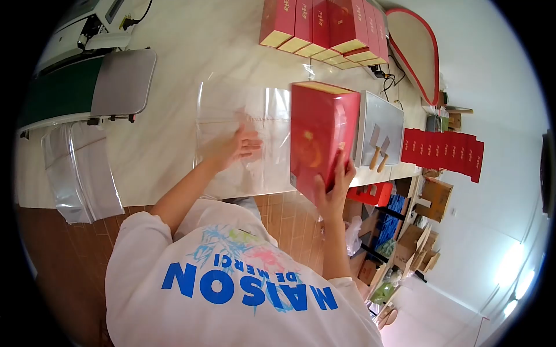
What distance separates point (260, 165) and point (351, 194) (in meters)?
1.530

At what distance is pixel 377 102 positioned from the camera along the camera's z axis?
64.0cm

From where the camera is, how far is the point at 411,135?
1.041 m

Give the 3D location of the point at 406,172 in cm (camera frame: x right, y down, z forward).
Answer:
(102.5, -1.4, 124.2)

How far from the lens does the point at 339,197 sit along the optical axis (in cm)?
34.7

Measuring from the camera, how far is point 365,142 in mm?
650

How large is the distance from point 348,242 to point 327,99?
1873 millimetres

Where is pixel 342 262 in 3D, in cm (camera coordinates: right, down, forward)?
(13.9, 20.8, 37.0)

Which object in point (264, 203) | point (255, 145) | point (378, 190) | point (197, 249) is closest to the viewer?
point (197, 249)

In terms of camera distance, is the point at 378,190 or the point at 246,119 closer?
the point at 246,119

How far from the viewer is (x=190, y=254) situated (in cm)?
20.3

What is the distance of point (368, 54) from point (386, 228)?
118.14 inches

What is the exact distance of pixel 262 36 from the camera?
47.4 centimetres

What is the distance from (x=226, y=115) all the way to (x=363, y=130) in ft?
1.644

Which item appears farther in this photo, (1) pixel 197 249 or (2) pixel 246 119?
(2) pixel 246 119

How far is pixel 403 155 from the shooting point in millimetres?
1110

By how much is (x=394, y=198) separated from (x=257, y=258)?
290.0 cm

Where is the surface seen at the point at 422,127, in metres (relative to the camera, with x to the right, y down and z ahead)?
(1.334, -0.454, 1.285)

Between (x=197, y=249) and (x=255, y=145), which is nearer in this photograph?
(x=197, y=249)

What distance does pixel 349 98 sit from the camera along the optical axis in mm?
265

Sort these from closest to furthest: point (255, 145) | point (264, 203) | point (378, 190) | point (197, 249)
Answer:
1. point (197, 249)
2. point (255, 145)
3. point (264, 203)
4. point (378, 190)

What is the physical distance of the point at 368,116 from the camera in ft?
2.039

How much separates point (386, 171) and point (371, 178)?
0.650ft
